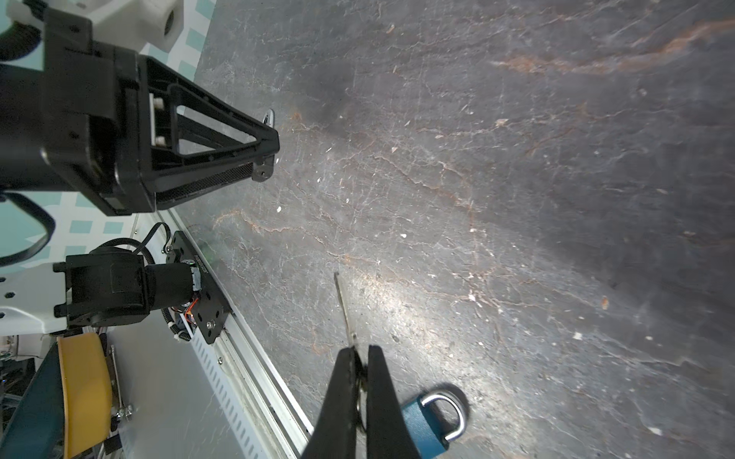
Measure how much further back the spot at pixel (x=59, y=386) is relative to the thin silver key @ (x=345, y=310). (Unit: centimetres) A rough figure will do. ~24 cm
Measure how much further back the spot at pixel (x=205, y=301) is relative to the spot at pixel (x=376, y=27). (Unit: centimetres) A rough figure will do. ~13 cm
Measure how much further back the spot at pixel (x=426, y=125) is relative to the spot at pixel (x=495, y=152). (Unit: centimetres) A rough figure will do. ~3 cm
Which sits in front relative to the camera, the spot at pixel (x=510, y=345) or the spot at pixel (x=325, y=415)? The spot at pixel (x=325, y=415)
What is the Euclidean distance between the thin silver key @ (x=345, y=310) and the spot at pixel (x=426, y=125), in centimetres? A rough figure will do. ~18 cm
